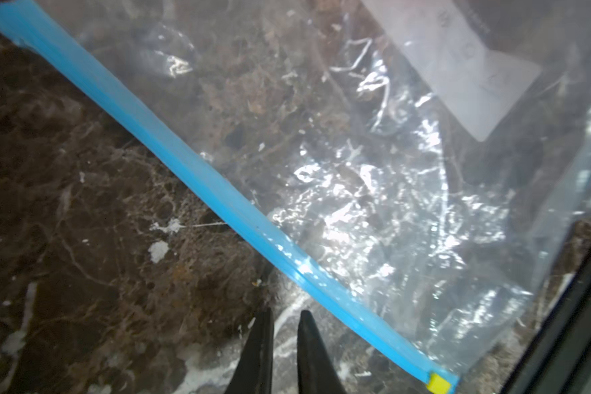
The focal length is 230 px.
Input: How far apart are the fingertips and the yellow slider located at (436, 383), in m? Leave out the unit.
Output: 0.117
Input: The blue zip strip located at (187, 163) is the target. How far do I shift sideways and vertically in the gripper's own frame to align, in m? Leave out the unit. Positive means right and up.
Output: [-0.045, 0.053]
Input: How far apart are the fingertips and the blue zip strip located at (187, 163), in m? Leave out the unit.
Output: 0.079
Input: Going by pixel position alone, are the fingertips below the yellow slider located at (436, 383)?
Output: no
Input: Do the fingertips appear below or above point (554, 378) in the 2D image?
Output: above
